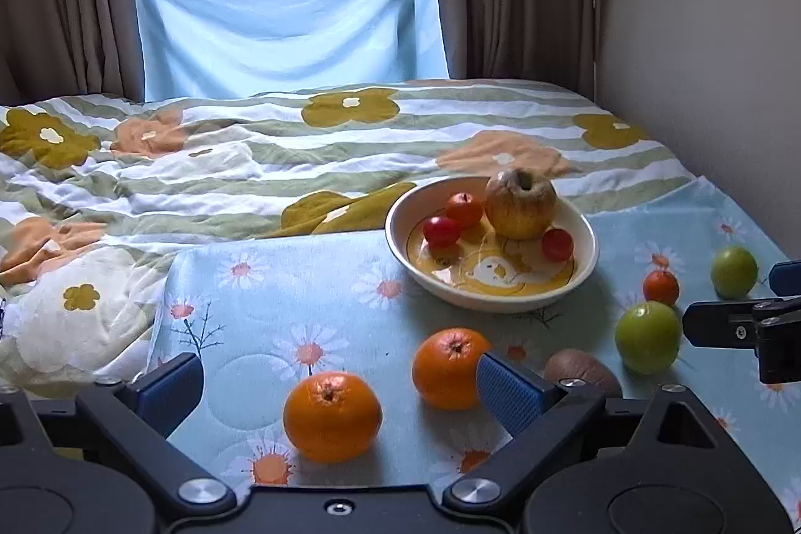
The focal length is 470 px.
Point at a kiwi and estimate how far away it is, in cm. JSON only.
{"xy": [565, 364], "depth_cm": 28.2}
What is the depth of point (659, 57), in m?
1.012
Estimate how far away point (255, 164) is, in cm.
102.9
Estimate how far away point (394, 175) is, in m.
0.935
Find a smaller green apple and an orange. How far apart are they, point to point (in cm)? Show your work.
Smaller green apple: at (649, 331), depth: about 27.8 cm
Orange: at (331, 412), depth: about 25.9 cm
Gap across the image: about 23.1 cm
Depth gap = 27.8 - 25.9 = 1.9 cm
Total distance = sqrt(gap across the image^2 + depth gap^2) = sqrt(23.1^2 + 1.9^2) = 23.2 cm
